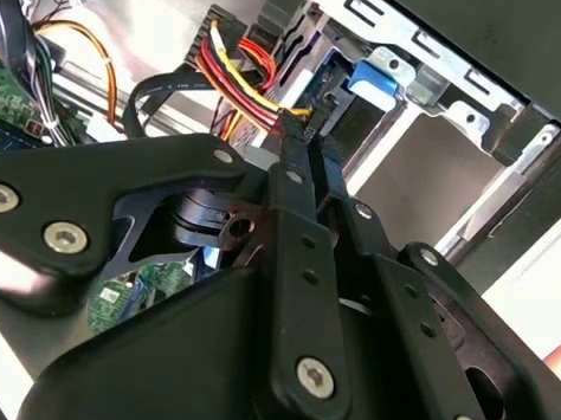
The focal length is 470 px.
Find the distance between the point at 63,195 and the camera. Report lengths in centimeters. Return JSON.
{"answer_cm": 7.7}
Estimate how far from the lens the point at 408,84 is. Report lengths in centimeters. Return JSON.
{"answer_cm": 16.0}
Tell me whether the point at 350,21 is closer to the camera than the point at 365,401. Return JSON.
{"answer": false}
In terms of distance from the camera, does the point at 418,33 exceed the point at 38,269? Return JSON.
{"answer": true}
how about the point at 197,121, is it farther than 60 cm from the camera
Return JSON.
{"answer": false}
